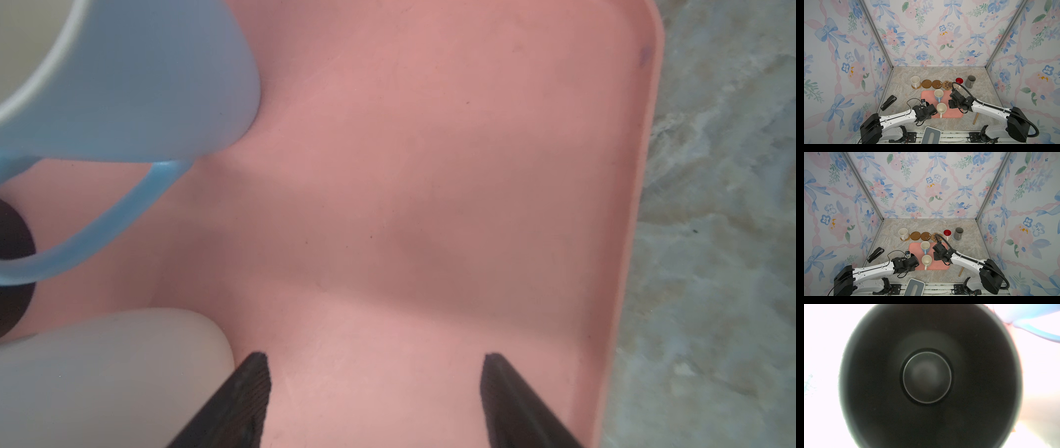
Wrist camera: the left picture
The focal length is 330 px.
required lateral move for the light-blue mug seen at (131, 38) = Left.
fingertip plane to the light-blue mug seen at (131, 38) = 0.03 meters.
